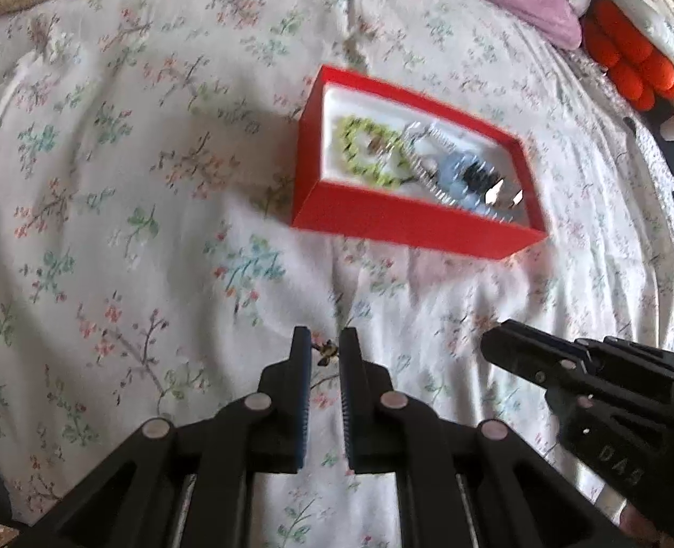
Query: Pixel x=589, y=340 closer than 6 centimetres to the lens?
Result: No.
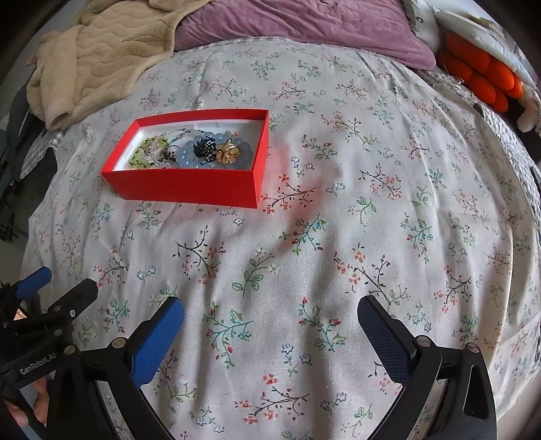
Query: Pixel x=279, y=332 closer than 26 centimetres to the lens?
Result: Yes.
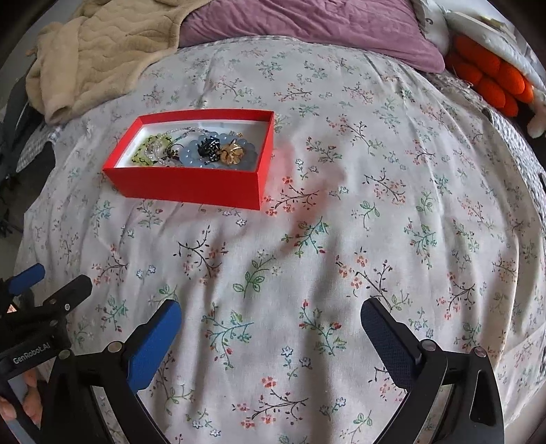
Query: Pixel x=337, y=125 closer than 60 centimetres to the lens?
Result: Yes.
